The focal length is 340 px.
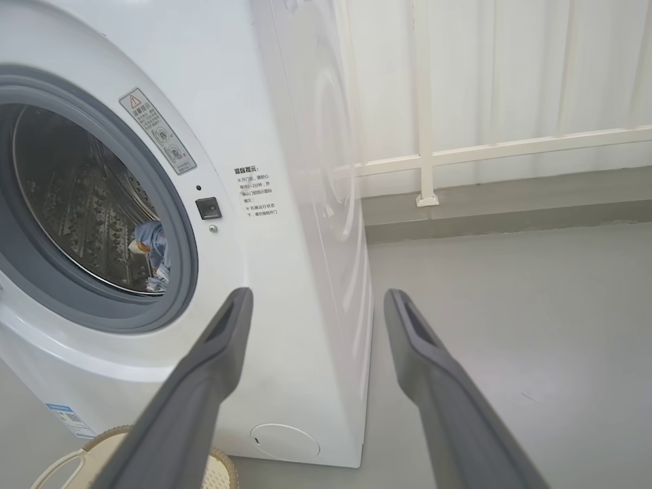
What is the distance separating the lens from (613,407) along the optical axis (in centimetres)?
53.5

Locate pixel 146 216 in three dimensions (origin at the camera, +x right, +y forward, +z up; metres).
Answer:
(-0.376, 0.665, 0.059)

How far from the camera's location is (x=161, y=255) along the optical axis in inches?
20.05

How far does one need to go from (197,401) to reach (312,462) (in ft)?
1.777

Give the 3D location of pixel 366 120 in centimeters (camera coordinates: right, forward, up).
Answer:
(12.5, 104.2, 39.0)

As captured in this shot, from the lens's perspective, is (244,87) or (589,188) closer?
(244,87)

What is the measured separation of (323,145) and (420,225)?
0.728m

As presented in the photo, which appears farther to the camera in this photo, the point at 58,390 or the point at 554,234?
the point at 554,234

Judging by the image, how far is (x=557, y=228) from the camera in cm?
100.7

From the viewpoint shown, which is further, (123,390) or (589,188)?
(589,188)

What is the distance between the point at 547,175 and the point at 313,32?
1.069 meters

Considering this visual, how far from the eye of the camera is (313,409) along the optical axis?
0.435 metres

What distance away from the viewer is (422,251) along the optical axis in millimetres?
1049

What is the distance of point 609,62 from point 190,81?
1145 millimetres

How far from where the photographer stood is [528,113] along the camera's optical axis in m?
0.986

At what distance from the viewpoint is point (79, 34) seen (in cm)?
25.1

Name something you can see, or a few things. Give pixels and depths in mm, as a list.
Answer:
- white railing (553, 142): 984 mm

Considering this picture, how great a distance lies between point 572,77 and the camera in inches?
35.95
